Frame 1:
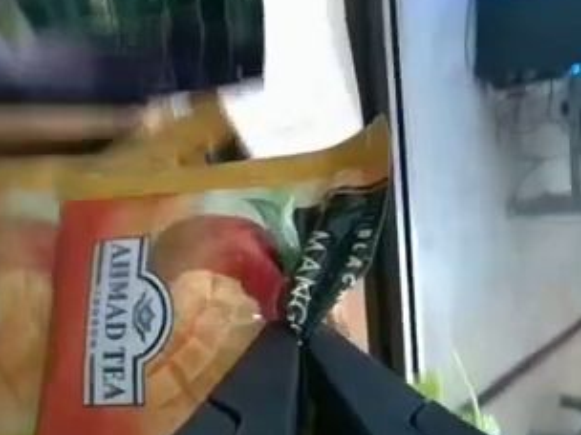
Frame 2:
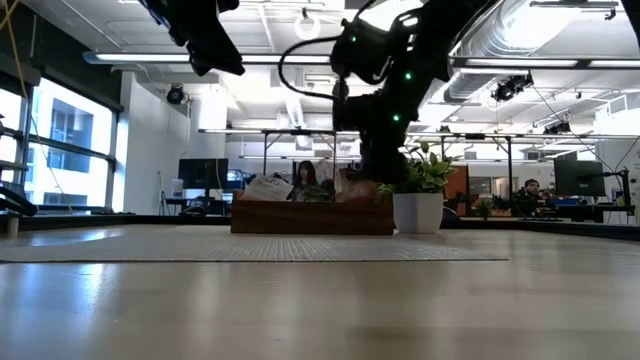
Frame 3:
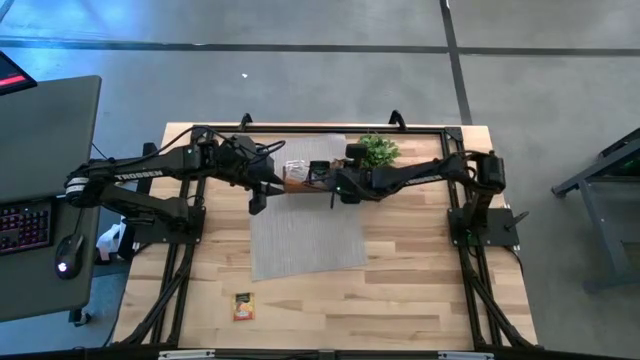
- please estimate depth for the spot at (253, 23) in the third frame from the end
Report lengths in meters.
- 0.13 m
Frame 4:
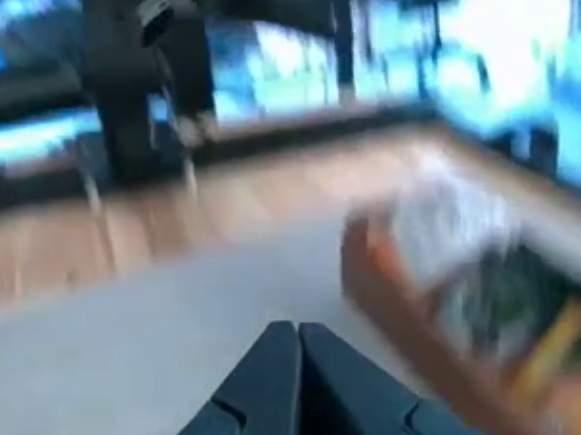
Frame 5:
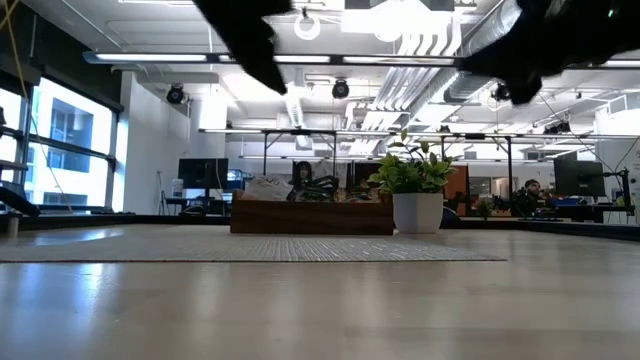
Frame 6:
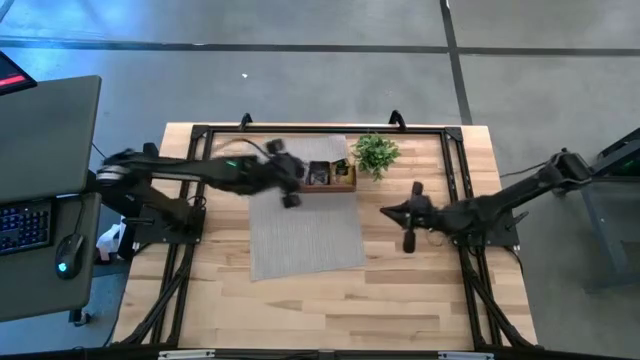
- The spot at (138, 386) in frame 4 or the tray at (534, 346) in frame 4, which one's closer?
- The tray at (534, 346) in frame 4
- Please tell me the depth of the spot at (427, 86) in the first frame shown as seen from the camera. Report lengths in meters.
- 2.26 m
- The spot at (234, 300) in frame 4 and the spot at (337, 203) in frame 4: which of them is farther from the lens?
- The spot at (337, 203) in frame 4
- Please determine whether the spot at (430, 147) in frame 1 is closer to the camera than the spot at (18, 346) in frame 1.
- No
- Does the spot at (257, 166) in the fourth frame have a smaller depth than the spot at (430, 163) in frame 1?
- Yes
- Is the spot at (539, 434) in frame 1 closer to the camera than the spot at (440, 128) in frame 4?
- No
